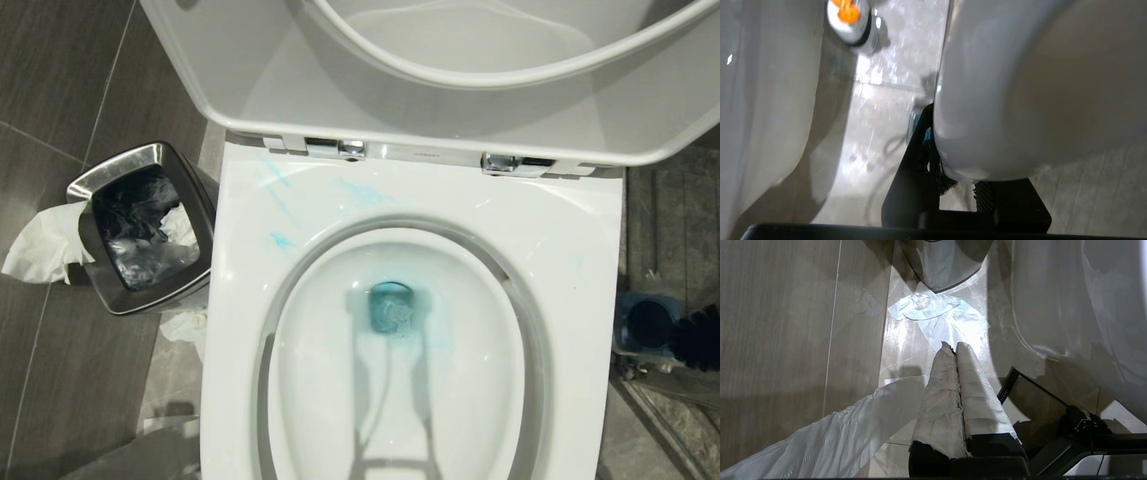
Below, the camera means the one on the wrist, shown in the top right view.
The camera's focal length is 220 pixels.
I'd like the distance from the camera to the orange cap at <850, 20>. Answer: 12 inches.
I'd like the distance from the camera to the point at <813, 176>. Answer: 23 inches.
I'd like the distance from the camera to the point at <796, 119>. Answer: 19 inches.
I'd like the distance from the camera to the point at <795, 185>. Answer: 23 inches.
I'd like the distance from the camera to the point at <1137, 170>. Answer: 29 inches.
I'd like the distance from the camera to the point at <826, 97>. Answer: 23 inches.
